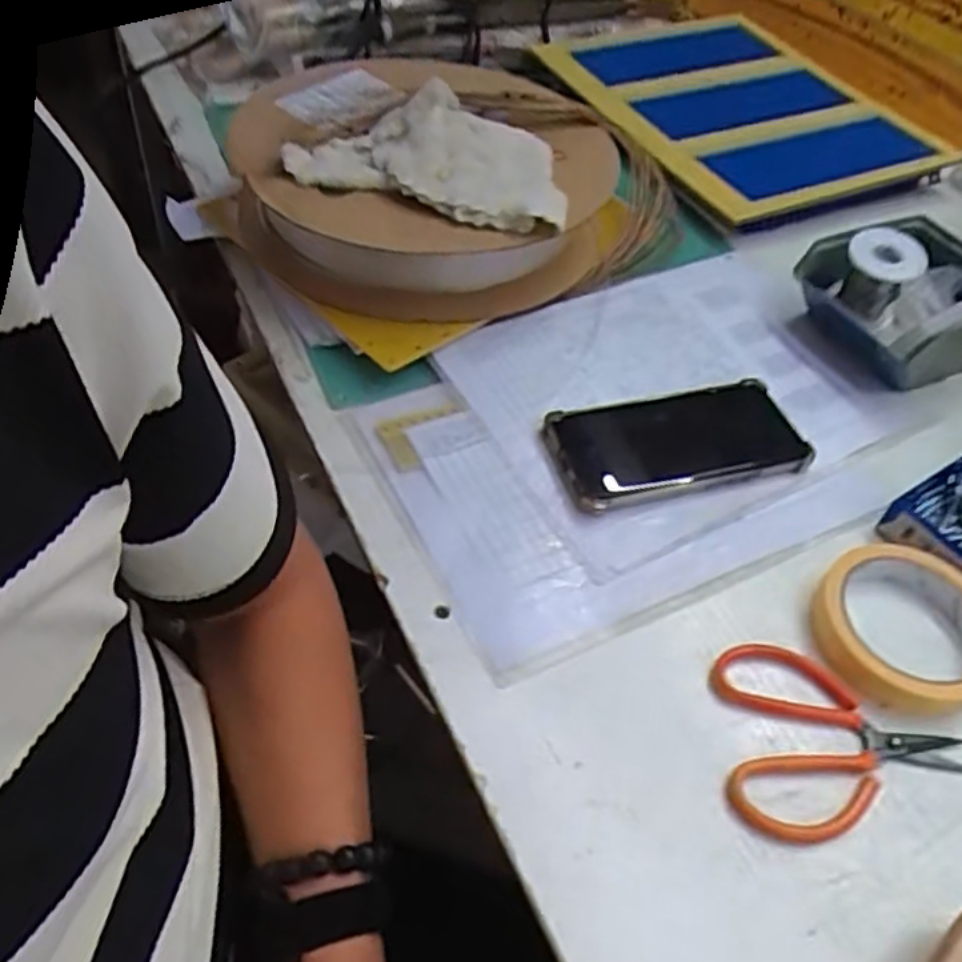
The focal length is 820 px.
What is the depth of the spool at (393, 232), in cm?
67.4
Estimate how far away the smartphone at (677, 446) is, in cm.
54.2
